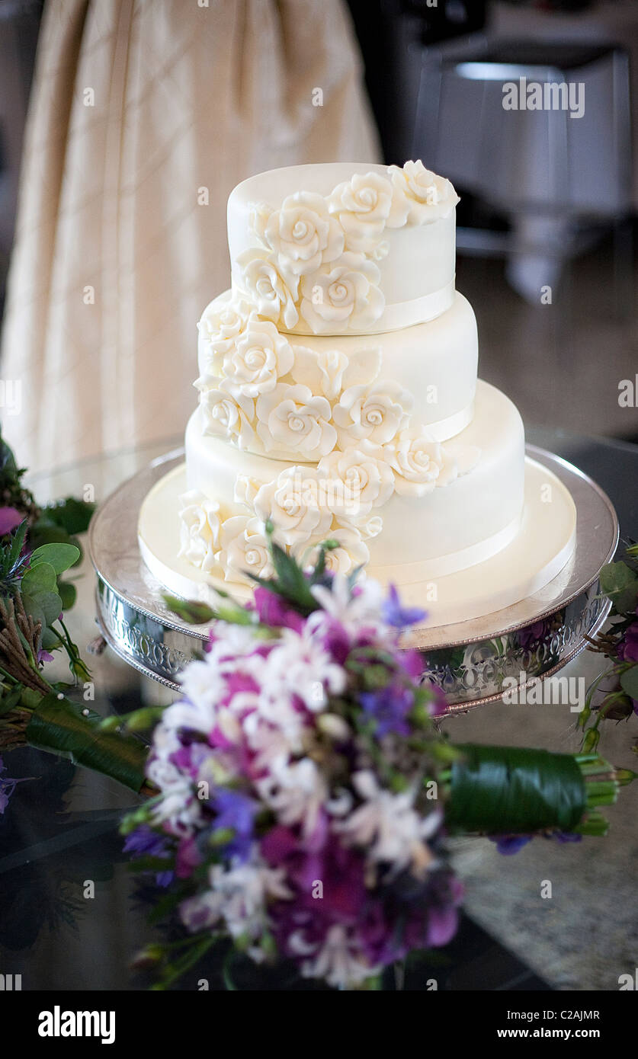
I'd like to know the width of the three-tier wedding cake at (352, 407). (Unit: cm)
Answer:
Approximately 32.8 centimetres.
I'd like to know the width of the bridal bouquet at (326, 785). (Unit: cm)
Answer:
Approximately 21.5 centimetres.
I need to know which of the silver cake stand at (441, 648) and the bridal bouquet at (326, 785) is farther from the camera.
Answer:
The farther one is the silver cake stand.
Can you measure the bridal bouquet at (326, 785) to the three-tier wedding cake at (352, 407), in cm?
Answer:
It comes to 31.0 centimetres.
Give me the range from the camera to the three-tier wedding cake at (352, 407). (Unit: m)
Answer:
It's about 1.082 metres away.
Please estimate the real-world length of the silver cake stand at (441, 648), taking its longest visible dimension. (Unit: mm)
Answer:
Roughly 359 millimetres.
